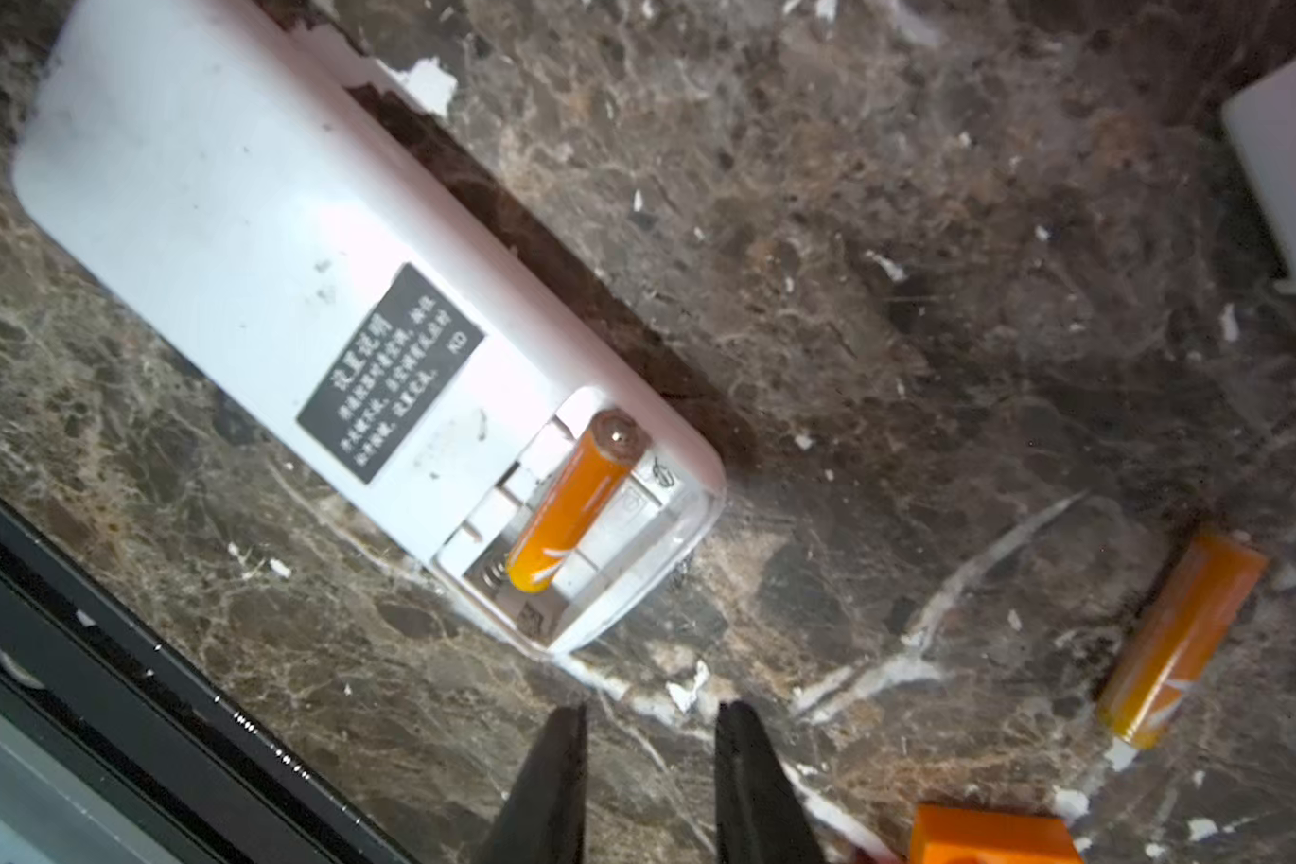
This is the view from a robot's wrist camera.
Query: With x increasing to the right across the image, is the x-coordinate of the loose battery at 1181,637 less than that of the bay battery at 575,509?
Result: no
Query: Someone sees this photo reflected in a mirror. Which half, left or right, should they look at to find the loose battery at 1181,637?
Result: left
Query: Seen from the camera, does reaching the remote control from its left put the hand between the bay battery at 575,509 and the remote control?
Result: no
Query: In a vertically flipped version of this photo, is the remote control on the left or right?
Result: left
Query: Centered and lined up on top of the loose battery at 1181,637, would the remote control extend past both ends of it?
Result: yes
